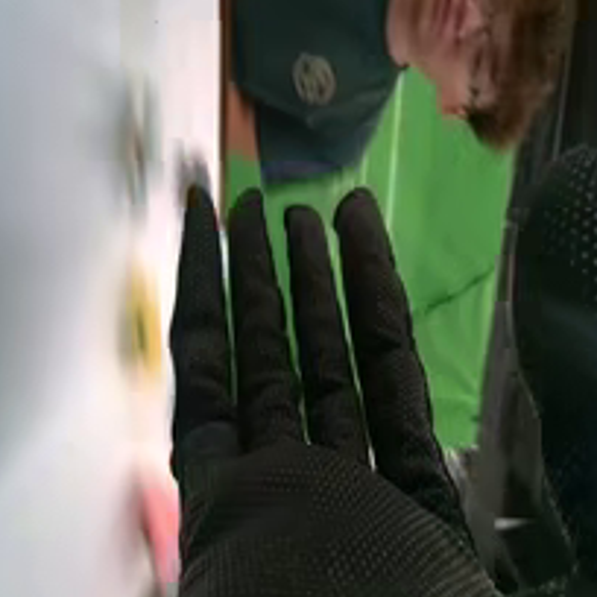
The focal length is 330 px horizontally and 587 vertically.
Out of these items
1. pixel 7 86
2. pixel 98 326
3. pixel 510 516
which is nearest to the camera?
pixel 7 86

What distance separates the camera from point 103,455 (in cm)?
19.9

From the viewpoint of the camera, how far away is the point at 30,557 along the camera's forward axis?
0.147 metres

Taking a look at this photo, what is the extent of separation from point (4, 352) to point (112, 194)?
3.18 inches

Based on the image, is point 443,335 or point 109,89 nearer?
point 109,89

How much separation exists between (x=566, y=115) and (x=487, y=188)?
4.532 feet

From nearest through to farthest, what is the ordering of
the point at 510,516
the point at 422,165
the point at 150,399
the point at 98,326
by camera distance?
the point at 98,326 → the point at 150,399 → the point at 422,165 → the point at 510,516

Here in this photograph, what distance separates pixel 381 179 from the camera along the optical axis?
4.630ft

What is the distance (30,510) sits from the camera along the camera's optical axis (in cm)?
14.5

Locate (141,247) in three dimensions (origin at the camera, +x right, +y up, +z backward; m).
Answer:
(-0.110, 0.020, -0.235)

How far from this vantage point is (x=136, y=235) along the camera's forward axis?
0.226m

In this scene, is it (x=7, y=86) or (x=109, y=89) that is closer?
(x=7, y=86)

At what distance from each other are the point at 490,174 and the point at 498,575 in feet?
7.674

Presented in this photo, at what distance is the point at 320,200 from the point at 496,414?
2362 millimetres

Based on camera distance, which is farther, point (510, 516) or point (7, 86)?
point (510, 516)

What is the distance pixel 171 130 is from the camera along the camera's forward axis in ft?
0.900

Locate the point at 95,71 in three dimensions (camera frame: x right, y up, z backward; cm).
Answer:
(-10.7, 6.7, -17.6)

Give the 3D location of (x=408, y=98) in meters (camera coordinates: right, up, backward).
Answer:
(0.462, 0.475, -1.372)

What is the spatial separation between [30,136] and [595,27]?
2920mm

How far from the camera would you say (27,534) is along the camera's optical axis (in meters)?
0.145

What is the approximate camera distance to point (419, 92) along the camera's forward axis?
53.88 inches

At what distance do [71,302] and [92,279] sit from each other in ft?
0.056

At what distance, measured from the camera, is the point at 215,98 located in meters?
0.396
